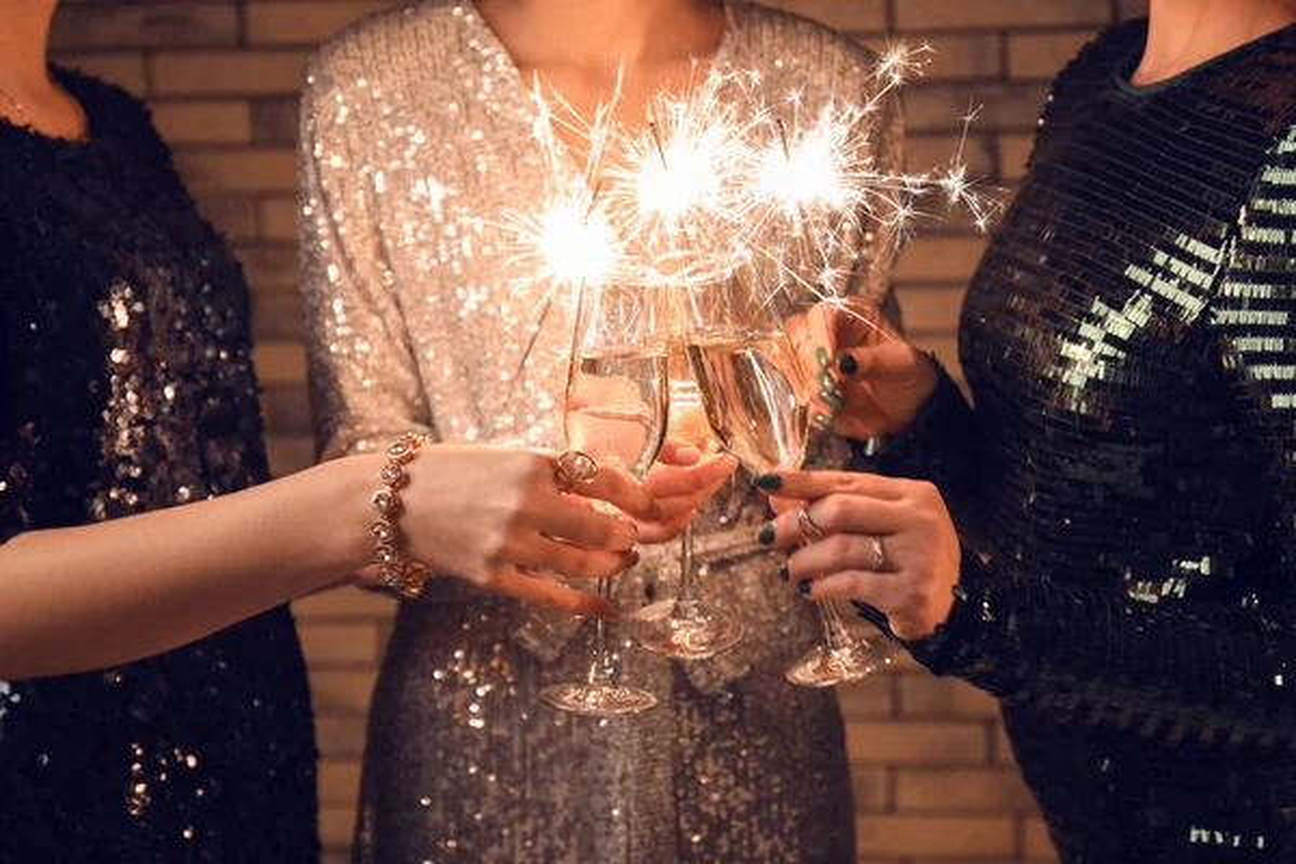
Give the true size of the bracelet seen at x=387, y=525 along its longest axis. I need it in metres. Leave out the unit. 0.08
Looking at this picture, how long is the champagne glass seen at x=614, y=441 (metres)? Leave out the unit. 0.21
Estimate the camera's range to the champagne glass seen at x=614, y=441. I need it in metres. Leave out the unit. 1.24
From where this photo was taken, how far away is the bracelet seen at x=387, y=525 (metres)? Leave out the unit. 1.25
